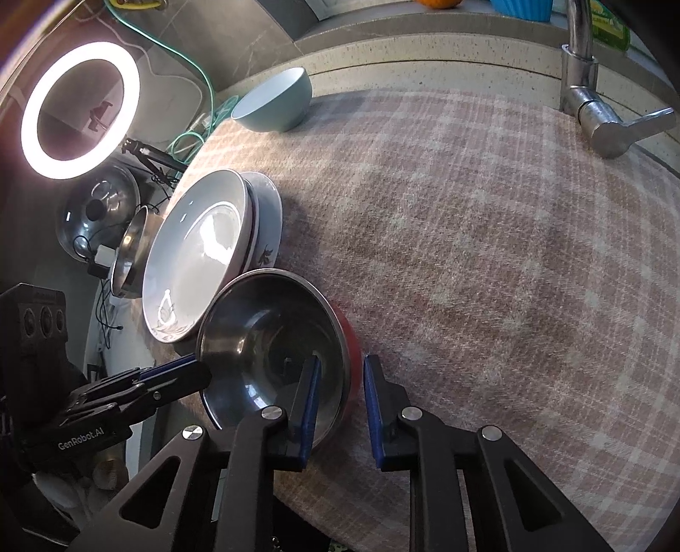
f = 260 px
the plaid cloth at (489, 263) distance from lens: 0.146 metres.
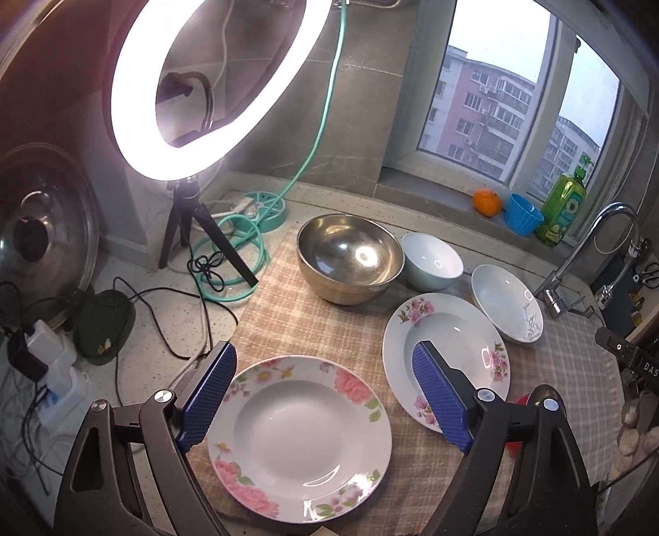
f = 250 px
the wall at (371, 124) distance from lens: 0.426 metres.
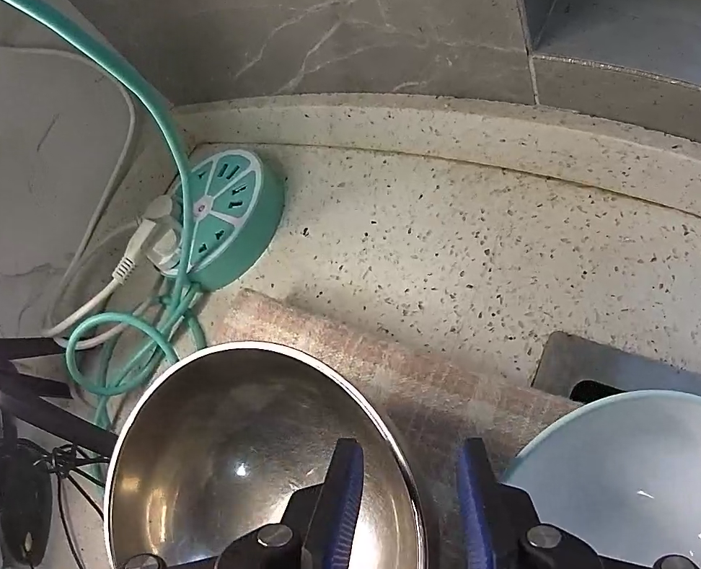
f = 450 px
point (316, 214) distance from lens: 0.320 metres.
